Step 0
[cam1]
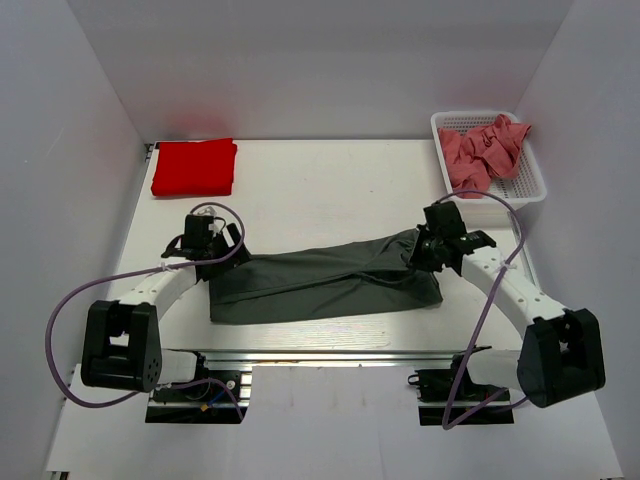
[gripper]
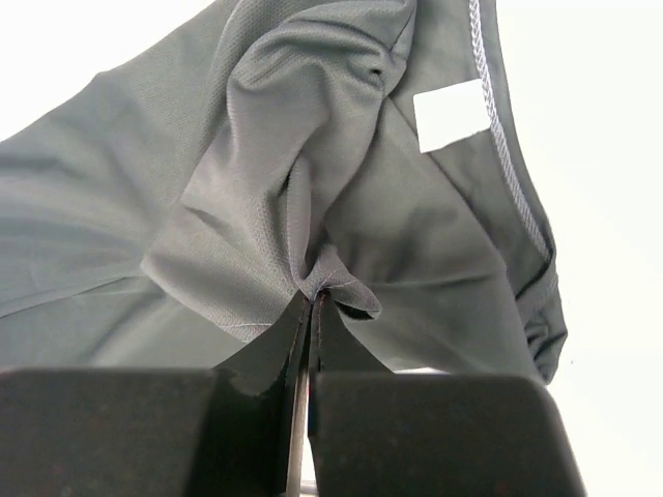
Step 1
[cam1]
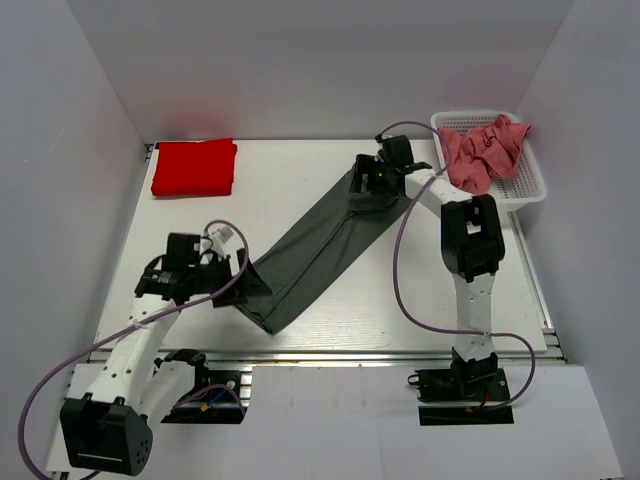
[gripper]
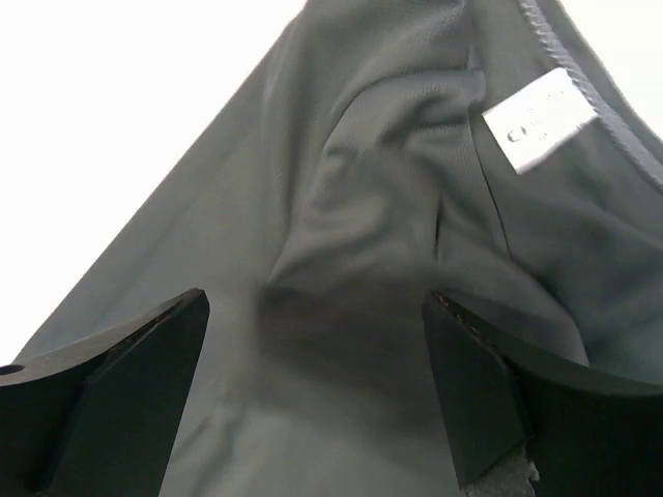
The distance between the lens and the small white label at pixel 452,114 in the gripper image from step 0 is 18 cm.
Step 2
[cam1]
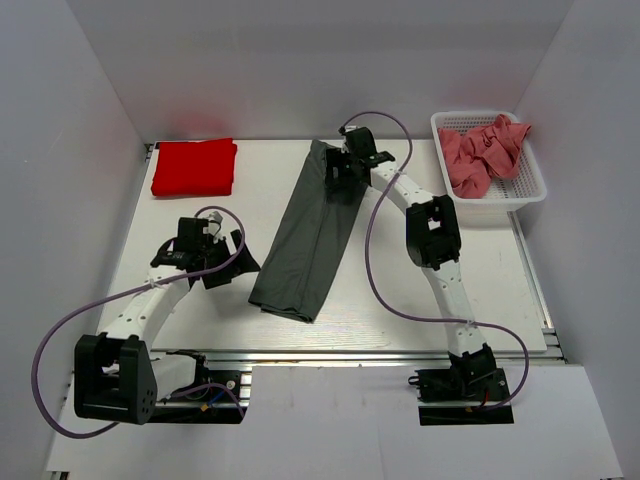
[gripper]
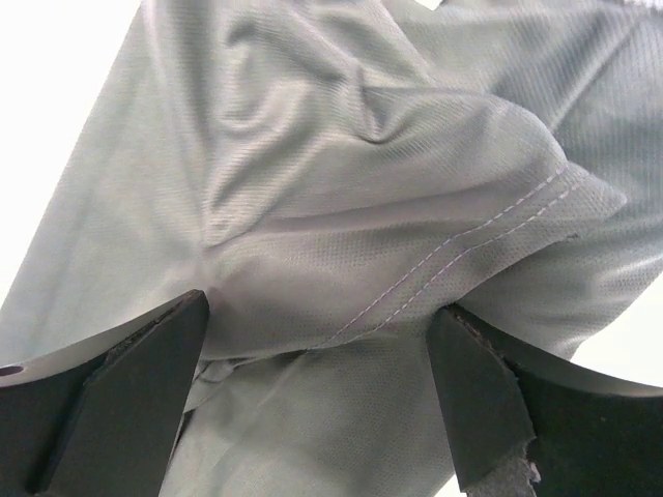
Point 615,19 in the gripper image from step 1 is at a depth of 14 cm.
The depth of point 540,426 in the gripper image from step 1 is 7 cm.
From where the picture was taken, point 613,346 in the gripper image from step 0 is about 20 cm away.
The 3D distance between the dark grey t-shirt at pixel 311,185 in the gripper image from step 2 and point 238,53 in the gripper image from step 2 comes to 5 cm.
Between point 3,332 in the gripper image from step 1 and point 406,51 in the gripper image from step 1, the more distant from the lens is point 3,332 in the gripper image from step 1.
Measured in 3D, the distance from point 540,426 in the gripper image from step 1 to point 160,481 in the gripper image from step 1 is 10 cm.
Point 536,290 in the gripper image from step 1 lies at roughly 15 cm from the camera.
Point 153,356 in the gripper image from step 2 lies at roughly 10 cm from the camera.
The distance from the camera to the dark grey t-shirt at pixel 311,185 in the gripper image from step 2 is 14 cm.
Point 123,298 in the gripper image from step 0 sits 29 cm from the camera.
